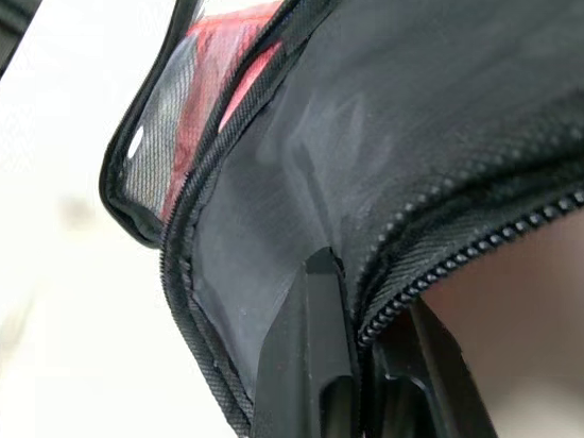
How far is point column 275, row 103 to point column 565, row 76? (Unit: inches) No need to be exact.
4in
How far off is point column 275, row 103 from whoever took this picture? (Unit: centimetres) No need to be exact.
15cm
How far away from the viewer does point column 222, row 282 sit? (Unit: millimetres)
131mm
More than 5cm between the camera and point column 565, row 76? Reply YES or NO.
YES
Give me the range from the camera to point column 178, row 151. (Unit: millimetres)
197mm
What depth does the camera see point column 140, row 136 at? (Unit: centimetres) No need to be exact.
23cm
